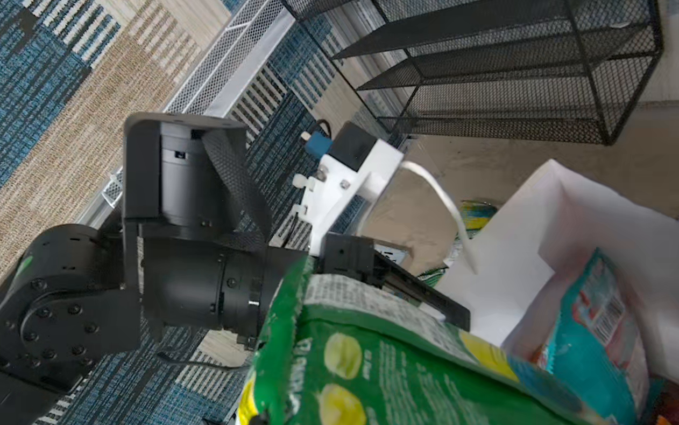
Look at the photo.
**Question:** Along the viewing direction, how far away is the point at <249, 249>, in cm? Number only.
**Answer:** 21.4

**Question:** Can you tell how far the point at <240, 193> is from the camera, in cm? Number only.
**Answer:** 18.0

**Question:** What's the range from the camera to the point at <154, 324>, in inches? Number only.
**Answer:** 7.6

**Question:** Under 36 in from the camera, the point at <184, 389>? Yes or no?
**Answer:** yes

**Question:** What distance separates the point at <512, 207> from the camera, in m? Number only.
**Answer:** 0.268

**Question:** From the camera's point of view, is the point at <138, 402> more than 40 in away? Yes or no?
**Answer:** no

